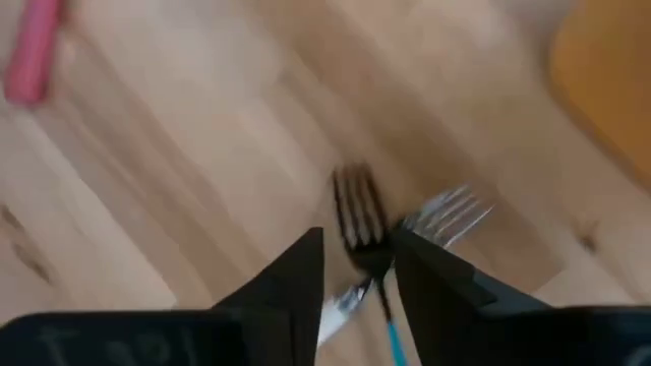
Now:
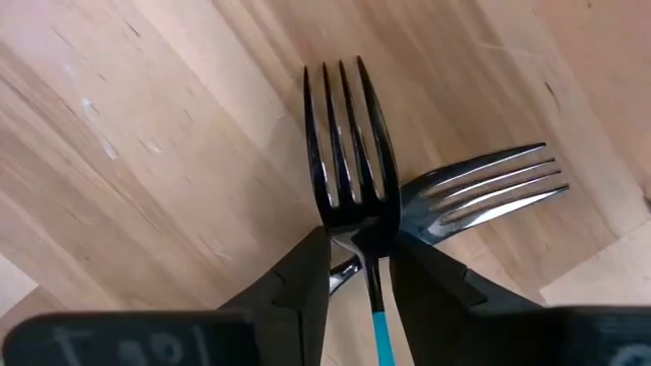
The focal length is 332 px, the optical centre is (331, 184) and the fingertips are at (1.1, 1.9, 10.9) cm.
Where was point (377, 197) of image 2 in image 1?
[377, 242]
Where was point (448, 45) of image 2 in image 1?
[421, 146]
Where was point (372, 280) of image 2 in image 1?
[383, 293]
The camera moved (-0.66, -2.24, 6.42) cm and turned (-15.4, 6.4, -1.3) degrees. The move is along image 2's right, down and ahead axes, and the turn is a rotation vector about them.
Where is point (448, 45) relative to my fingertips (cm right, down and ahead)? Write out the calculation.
Match in image 1: (421, 146)
Lens distortion: small
Without the rotation = (421, 146) rotated by (15.4, -6.4, 1.3) degrees = (389, 54)
Parallax in x = 389 − 448 = -59 px
Pixels from centre = 389 − 331 = 58 px
Depth = (focal length × move right − pixels from centre × move ahead) ÷ parallax = (332 × (-0.66) − 58 × 6.42) ÷ (-59) = (-219.12 − 372.36) ÷ (-59) = -591.48 ÷ (-59) = 10.0 cm
Right of the camera = (x − centre x) × depth ÷ focal length = (448 − 331) × 10.0 ÷ 332 = 3.5 cm
Down from the camera = (y − centre y) × depth ÷ focal length = (45 − 184) × 10.0 ÷ 332 = -4.2 cm
From the fingertips = (right, down, depth) − fingertips = (3.5, -4.2, 10.0) − (1.1, 1.9, 10.9) = (2.4, -6.1, -0.9) cm
Would closing now pinch that exact spot? no
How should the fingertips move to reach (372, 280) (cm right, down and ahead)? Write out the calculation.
Match in image 1: (383, 293)
Lens distortion: small
Without the rotation = (383, 293) rotated by (15.4, -6.4, 1.3) degrees = (342, 200)
Parallax in y = 200 − 280 = -80 px
Pixels from centre = 200 − 184 = 16 px
Depth = (focal length × move down − pixels from centre × move ahead) ÷ parallax = (332 × (-2.24) − 16 × 6.42) ÷ (-80) = (-743.68 − 102.72) ÷ (-80) = -846.4 ÷ (-80) = 10.6 cm
Right of the camera = (x − centre x) × depth ÷ focal length = (372 − 331) × 10.6 ÷ 332 = 1.3 cm
Down from the camera = (y − centre y) × depth ÷ focal length = (280 − 184) × 10.6 ÷ 332 = 3.1 cm
From the fingertips = (right, down, depth) − fingertips = (1.3, 3.1, 10.6) − (1.1, 1.9, 10.9) = (0.2, 1.2, -0.3) cm
Would closing now pinch that exact spot? maybe
